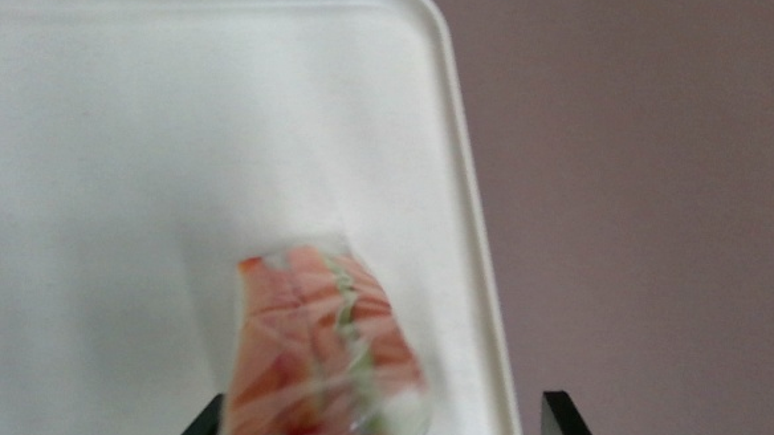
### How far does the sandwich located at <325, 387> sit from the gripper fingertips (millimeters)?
The fingertips are 28 mm from the sandwich located at <325, 387>.

